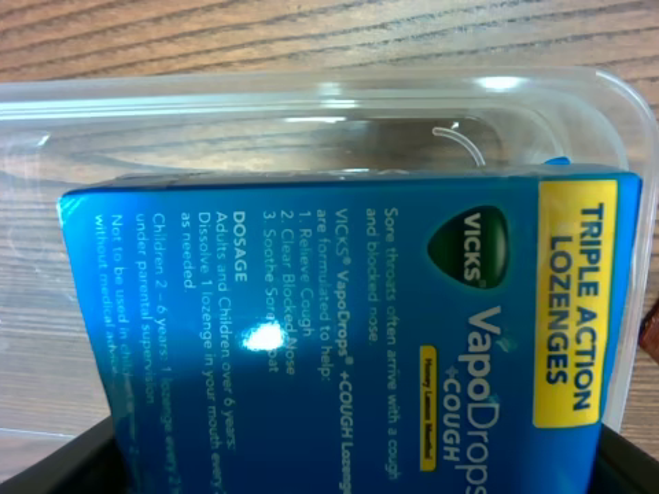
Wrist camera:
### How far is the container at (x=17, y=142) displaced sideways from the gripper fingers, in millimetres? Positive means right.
-162

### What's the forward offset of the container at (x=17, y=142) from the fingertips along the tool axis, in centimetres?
14.2

